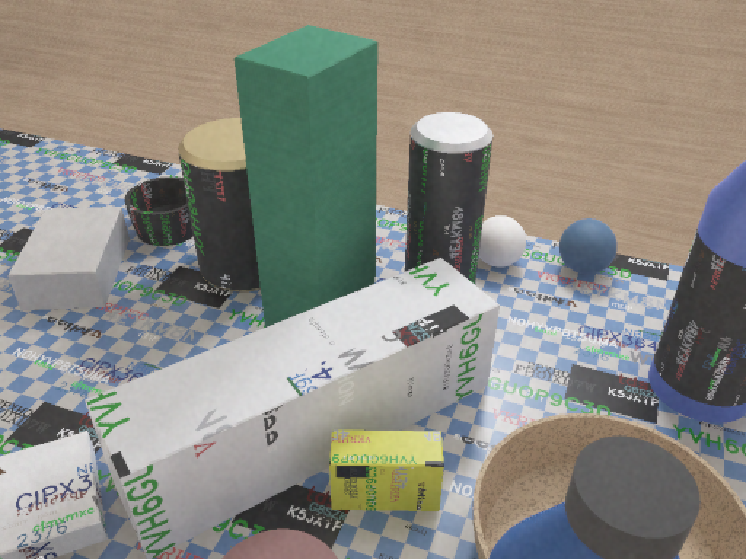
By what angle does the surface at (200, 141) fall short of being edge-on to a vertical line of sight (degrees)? 90
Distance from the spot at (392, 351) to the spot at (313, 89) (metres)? 0.145
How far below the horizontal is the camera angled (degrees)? 38
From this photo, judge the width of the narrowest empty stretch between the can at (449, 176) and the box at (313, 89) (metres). 0.025
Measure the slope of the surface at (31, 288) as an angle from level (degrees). 90
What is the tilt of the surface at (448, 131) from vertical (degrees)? 90
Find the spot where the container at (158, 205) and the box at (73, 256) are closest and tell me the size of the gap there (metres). 0.004
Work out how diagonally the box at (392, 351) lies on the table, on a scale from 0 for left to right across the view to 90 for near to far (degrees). 33
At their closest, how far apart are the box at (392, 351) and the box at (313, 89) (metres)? 0.025
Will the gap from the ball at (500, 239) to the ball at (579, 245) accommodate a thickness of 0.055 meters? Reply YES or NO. NO
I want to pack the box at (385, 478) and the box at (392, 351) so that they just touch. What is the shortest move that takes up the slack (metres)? 0.006
